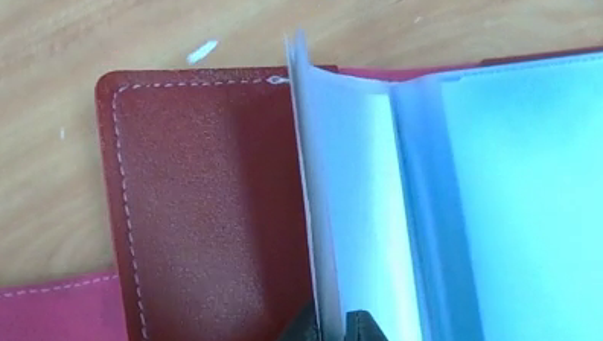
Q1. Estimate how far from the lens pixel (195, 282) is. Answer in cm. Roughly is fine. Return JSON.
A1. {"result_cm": 16}

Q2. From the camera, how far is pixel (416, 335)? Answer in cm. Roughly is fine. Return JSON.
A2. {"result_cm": 16}

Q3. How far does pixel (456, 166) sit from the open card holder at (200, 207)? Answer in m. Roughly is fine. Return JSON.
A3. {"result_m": 0.06}

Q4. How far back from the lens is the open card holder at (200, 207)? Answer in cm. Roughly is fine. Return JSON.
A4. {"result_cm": 16}

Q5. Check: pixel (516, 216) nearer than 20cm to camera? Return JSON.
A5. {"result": true}

